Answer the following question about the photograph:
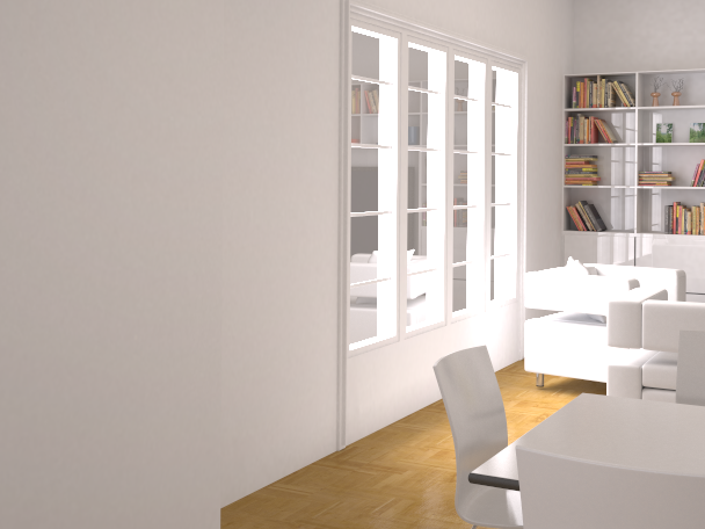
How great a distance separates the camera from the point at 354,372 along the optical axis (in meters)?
5.96

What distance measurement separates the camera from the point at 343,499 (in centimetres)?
496

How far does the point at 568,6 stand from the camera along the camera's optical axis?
9.74 m

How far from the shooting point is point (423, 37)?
6.66m

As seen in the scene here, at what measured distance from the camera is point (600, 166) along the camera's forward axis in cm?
985

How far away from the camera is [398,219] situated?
643 centimetres

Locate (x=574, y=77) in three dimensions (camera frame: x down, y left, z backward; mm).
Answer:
(-1781, -2106, -9783)

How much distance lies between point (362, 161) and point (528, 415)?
2.01m

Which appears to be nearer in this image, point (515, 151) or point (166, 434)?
point (166, 434)

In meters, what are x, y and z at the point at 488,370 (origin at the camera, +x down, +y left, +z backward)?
(0.37, -0.48, -3.71)

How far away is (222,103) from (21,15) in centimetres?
119

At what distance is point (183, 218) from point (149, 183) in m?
0.27

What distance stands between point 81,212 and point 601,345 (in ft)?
14.9

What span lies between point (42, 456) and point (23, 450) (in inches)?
3.7

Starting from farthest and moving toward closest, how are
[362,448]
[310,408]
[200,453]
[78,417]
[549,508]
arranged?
[362,448] > [310,408] > [200,453] > [78,417] > [549,508]

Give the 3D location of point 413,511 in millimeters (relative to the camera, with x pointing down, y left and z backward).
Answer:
(1117, -273, -4818)

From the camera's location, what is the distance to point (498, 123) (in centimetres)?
819

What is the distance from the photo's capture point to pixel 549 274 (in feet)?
24.3

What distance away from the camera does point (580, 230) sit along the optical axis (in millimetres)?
9758

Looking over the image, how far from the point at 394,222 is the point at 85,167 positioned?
3103 mm

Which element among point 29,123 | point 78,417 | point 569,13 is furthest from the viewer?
point 569,13

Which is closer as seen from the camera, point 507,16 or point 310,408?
point 310,408
